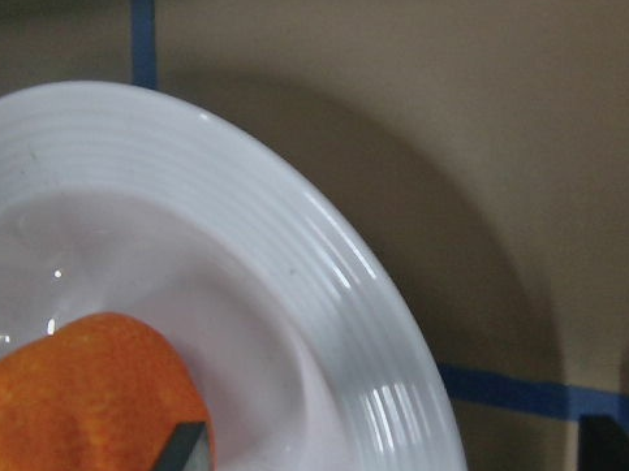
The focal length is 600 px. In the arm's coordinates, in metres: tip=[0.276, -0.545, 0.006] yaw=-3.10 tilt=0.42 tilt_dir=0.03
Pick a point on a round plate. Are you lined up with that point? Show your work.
Round plate: at (80, 199)
Spot straight below the gripper: (391, 435)
Error right in the picture ≈ -0.093 m
Error up in the picture ≈ 0.063 m
Picture right, in the arm's axes = (cos(yaw), sin(yaw)) = (cos(-3.10), sin(-3.10)) = (-0.999, -0.042)
Picture up, in the arm's axes = (-sin(yaw), cos(yaw)) = (0.042, -0.999)
Move = error right * picture right + error up * picture up = -0.093 * (-0.999, -0.042) + 0.063 * (0.042, -0.999) = (0.096, -0.059) m
New position = tip + move = (0.276, -0.545) + (0.096, -0.059) = (0.372, -0.604) m
Distance to move = sqrt(0.096^2 + (-0.059)^2) = 0.113 m
Lined up (within 0.02 m)? 0.113 >= 0.02, so no
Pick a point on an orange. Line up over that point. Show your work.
Orange: at (60, 428)
Spot straight below the gripper: (391, 435)
Error right in the picture ≈ -0.082 m
Error up in the picture ≈ 0.002 m
Picture right, in the arm's axes = (cos(yaw), sin(yaw)) = (cos(-3.10), sin(-3.10)) = (-0.999, -0.042)
Picture up, in the arm's axes = (-sin(yaw), cos(yaw)) = (0.042, -0.999)
Move = error right * picture right + error up * picture up = -0.082 * (-0.999, -0.042) + 0.002 * (0.042, -0.999) = (0.082, 0.001) m
New position = tip + move = (0.276, -0.545) + (0.082, 0.001) = (0.358, -0.544) m
Distance to move = sqrt(0.082^2 + 0.001^2) = 0.082 m
Already lined up (within 0.02 m)? 0.082 >= 0.02, so no
